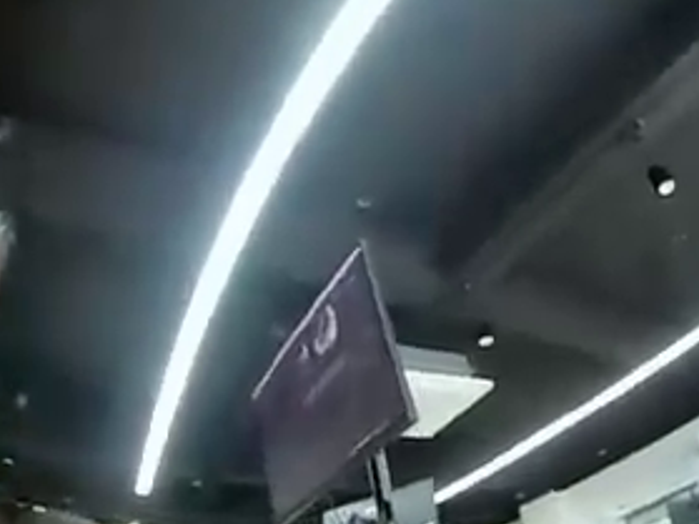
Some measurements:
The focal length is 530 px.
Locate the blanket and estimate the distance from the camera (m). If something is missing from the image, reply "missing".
missing
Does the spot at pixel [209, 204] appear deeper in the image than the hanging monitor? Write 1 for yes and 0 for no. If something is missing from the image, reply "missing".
1
